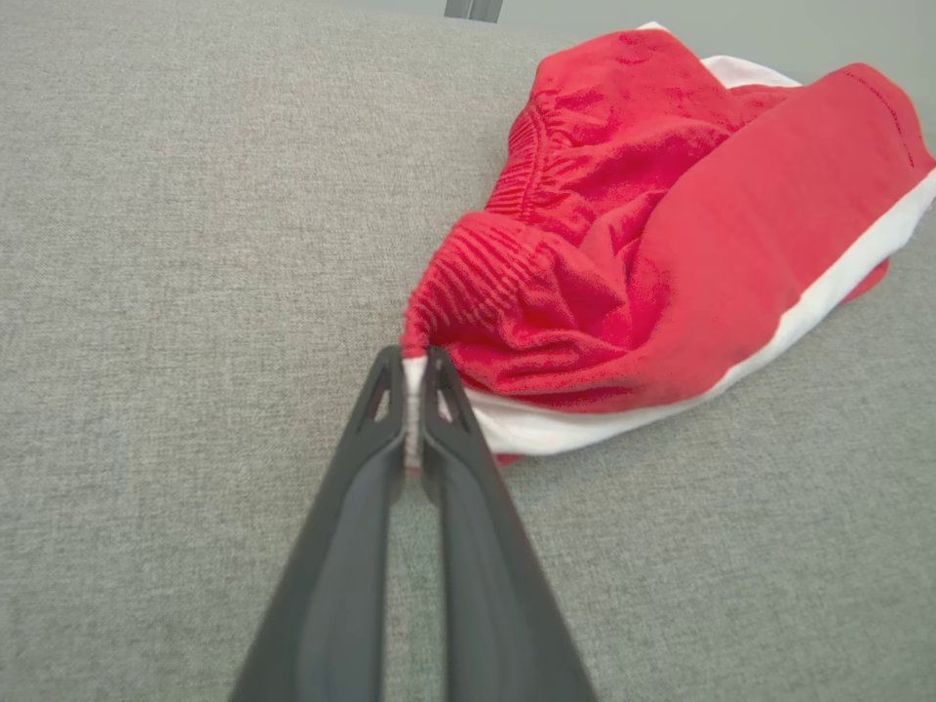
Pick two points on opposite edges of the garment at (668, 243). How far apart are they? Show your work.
Real size ≈ 14.5 cm
Endpoints: (539, 66), (759, 367)
Size in pixels = √((759 − 539)² + (367 − 66)²) = 373 px
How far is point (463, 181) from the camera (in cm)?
21.2
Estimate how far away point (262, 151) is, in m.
0.205
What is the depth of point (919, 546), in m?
0.156
